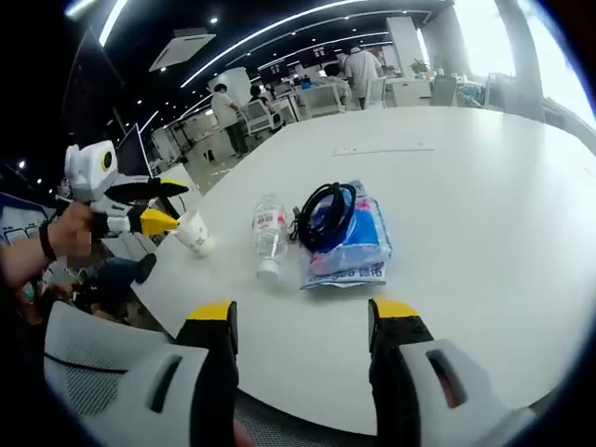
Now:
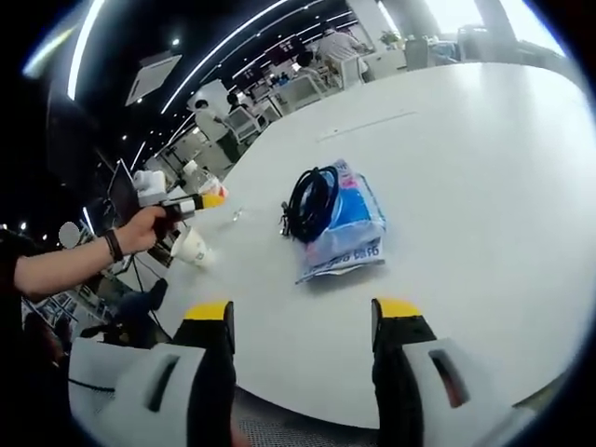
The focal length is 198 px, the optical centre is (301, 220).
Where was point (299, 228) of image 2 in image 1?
[306, 236]
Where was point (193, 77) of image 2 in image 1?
[220, 59]
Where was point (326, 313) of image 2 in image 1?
[324, 320]
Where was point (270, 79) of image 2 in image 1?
[293, 79]
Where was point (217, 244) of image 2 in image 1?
[218, 232]
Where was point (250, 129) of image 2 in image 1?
[263, 124]
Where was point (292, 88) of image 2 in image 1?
[314, 94]
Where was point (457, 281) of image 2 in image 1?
[445, 312]
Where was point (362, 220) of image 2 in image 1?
[371, 243]
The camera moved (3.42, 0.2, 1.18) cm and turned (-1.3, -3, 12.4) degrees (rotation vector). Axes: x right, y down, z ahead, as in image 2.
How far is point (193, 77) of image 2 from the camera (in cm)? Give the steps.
Match in image 1: (220, 59)
Lens distortion: too large to triangulate
Depth by eye: about 339.6 cm
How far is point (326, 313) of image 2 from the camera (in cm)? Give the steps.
Match in image 1: (324, 320)
Lens distortion: too large to triangulate
Depth by eye: about 19.2 cm
